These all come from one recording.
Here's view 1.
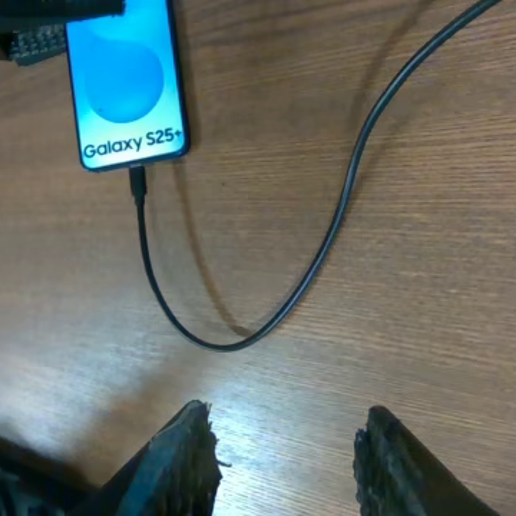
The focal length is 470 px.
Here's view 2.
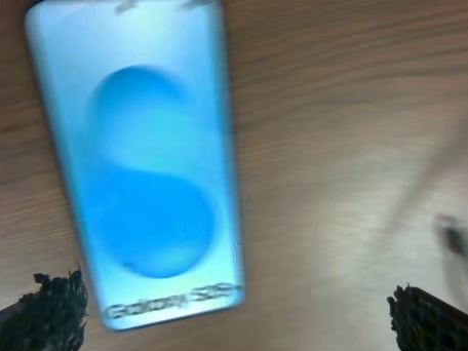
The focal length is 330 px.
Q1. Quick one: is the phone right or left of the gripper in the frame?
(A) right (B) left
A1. B

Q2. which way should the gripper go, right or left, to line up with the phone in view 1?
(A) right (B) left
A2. B

